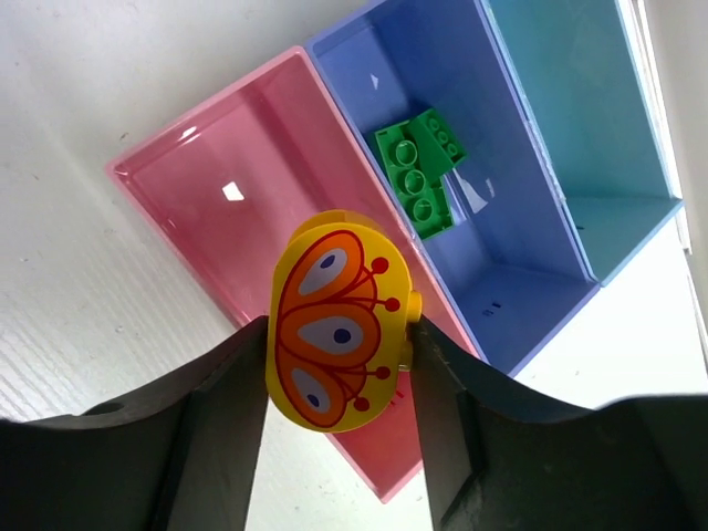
The axial distance from the jaws to the blue tray near (404, 58) is 0.142 m.
The pink tray near (267, 155) lies roughly 0.103 m from the fingertips.
To line up with the blue tray near (404, 58), the gripper must shift right.
